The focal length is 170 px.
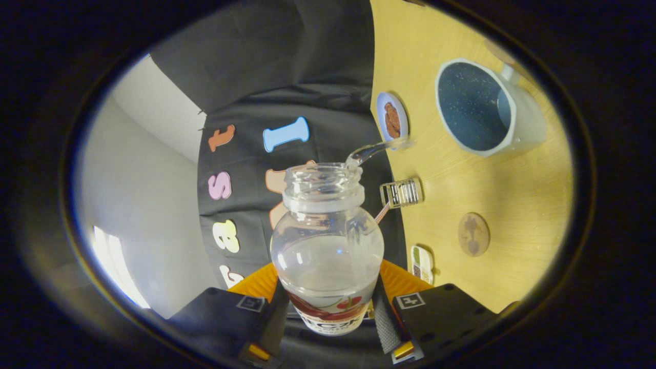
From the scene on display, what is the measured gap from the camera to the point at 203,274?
112.7 centimetres

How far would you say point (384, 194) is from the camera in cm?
44.7

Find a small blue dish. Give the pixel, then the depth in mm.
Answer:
(392, 119), 432 mm

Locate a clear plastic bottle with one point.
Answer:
[328, 245]

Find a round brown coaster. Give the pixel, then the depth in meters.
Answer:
(473, 233), 0.194 meters

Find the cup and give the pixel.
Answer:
(484,107)

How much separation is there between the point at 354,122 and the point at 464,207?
2.437 ft

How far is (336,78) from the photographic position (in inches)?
33.11

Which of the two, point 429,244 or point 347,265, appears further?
point 429,244

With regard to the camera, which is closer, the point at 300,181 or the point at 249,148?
the point at 300,181

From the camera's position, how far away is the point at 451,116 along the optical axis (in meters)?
0.103

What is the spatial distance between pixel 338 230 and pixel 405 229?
619mm

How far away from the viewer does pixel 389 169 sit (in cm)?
75.7

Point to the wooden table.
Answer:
(517, 195)

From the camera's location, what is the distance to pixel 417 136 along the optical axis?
1.155 feet

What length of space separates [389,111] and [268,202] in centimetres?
73.0

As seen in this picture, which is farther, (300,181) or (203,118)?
(203,118)

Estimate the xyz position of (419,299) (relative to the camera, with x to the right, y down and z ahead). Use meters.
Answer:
(0.044, 0.063, 0.058)

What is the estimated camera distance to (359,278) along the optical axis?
79mm

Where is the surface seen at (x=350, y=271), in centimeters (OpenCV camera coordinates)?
(1.0, 4.8, 7.8)

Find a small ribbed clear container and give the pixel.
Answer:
[401,192]

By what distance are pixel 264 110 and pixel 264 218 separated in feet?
2.563

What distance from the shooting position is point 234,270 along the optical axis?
85.1cm
